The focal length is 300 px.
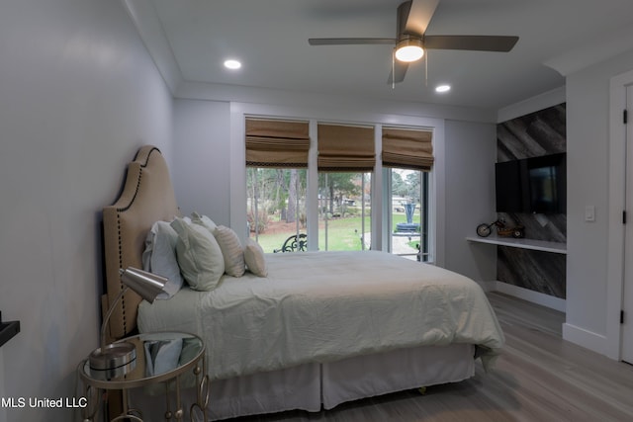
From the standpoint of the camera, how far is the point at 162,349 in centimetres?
126

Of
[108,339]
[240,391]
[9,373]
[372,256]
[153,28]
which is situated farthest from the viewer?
[372,256]

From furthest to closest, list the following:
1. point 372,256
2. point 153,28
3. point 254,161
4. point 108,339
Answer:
point 254,161, point 372,256, point 153,28, point 108,339

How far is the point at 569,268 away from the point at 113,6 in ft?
13.2

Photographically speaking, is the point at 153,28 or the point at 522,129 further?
the point at 522,129

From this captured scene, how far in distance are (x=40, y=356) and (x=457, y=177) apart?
4.37 m

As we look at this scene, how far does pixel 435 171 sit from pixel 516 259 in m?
1.62

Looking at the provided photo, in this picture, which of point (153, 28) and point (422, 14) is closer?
point (422, 14)

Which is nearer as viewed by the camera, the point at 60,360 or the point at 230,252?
the point at 60,360

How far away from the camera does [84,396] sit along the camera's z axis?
3.72 feet

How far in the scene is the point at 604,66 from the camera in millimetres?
2510

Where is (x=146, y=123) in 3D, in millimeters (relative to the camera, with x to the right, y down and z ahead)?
(-1266, -657, 2242)

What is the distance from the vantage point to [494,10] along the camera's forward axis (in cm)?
204

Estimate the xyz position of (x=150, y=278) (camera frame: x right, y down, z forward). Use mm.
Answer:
(-575, 233, 1043)

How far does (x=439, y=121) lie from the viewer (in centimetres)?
404

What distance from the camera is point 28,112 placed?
944 millimetres

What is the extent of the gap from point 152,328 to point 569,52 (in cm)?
376

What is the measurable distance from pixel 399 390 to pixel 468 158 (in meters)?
3.36

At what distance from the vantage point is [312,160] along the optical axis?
142 inches

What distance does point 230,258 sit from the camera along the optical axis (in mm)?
1960

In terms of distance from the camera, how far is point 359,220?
3871 millimetres

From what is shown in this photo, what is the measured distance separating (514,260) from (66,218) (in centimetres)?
473

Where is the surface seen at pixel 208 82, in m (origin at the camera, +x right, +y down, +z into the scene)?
(-1.16, -1.38, 3.22)
